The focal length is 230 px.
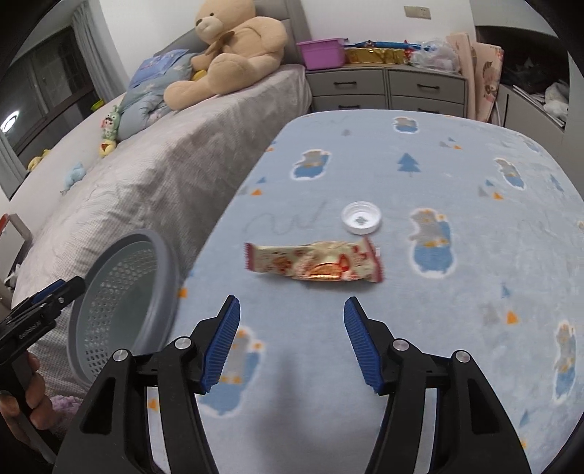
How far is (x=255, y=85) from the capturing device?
0.78 meters

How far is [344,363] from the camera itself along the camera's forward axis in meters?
0.15

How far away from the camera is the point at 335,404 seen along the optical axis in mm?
131

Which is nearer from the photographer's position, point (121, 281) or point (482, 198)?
point (482, 198)

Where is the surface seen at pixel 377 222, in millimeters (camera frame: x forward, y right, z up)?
(216, 86, 22)

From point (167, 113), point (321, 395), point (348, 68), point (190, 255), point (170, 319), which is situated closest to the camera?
point (321, 395)

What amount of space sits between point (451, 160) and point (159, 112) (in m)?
1.53

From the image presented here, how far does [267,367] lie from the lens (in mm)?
162

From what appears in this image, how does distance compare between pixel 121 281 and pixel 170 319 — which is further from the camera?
pixel 121 281

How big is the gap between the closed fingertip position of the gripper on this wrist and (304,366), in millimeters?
65

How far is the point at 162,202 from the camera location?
1.573 ft

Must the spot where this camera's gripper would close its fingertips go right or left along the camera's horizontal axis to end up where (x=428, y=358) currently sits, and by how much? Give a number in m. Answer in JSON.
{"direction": "right", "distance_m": 0.052}

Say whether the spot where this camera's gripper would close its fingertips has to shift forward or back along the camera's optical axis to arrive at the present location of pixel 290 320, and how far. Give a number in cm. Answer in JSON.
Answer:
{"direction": "forward", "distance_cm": 5.5}

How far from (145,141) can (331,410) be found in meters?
0.92

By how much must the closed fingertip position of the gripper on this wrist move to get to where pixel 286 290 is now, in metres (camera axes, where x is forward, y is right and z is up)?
(0.075, -0.007, -0.006)

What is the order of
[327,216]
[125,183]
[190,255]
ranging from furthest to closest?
[190,255]
[125,183]
[327,216]

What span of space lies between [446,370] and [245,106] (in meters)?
0.86

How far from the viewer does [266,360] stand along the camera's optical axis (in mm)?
166

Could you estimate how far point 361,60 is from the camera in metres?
0.97

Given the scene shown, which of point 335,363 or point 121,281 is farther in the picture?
point 121,281

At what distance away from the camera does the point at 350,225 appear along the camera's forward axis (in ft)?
0.74

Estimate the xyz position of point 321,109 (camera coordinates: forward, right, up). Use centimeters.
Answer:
(117.2, 17.7, 81.4)

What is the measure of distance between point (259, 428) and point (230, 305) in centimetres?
11.5

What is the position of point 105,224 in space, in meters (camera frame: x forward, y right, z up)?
(0.353, -0.397, 0.043)

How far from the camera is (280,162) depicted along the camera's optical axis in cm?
35.2

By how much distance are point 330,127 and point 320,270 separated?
34.0 centimetres

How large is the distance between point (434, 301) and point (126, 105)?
1851 millimetres
